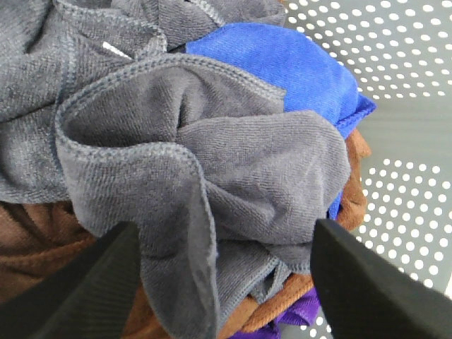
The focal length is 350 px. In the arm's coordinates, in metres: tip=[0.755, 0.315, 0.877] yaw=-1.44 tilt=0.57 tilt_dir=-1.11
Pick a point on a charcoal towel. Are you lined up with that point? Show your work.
Charcoal towel: at (233, 162)
Spot straight below the gripper: (201, 229)
Error right in the picture ≈ 0.045 m
Error up in the picture ≈ 0.012 m
Picture right, in the arm's axes = (cos(yaw), sin(yaw)) = (cos(-1.44), sin(-1.44)) = (0.130, -0.991)
Picture up, in the arm's axes = (-sin(yaw), cos(yaw)) = (0.991, 0.130)
Move = error right * picture right + error up * picture up = 0.045 * (0.130, -0.991) + 0.012 * (0.991, 0.130) = (0.018, -0.043) m
New position = tip + move = (0.755, 0.315) + (0.018, -0.043) = (0.773, 0.272) m
Length of the move = sqrt(0.018^2 + (-0.043)^2) = 0.047 m
Lined up (within 0.02 m)? 0.047 >= 0.02, so no
